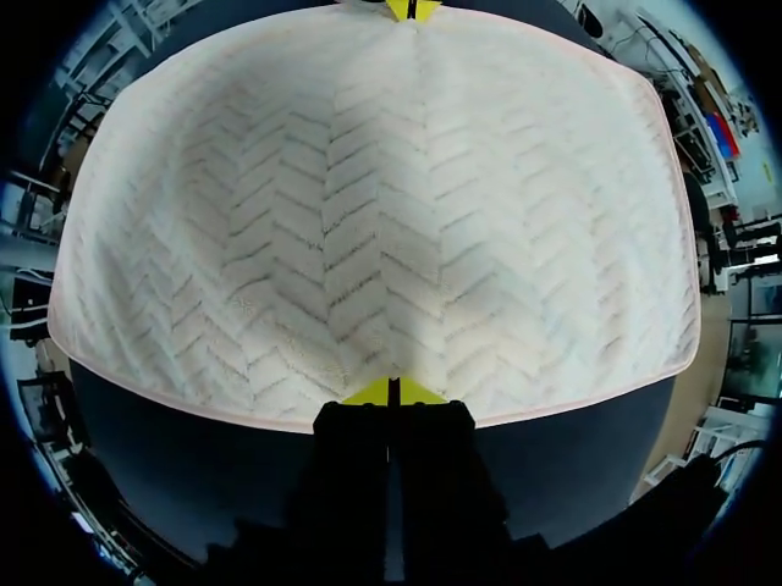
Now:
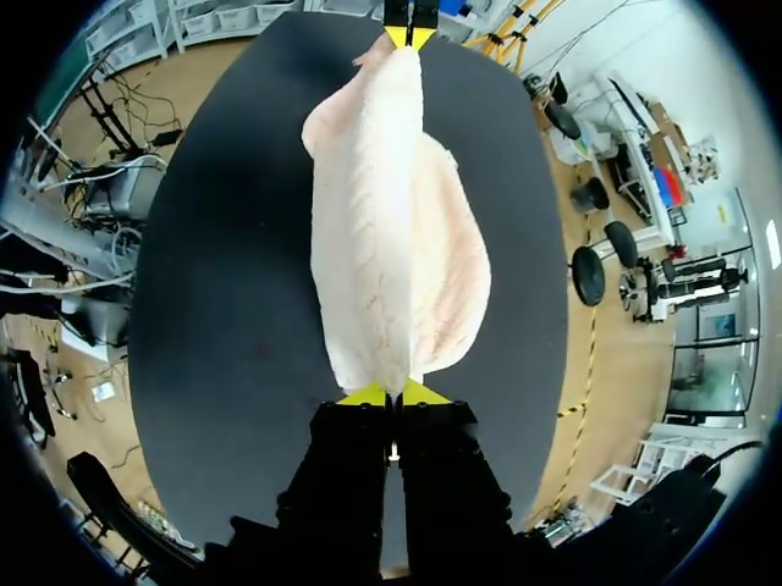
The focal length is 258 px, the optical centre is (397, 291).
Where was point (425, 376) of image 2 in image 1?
hidden
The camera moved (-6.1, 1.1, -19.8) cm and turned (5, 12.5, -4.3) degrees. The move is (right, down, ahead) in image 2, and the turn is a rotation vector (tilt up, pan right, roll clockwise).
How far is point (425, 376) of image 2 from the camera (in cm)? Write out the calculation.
Same point in image 1: hidden, so can't triangulate
Depth by eye: about 29.9 cm
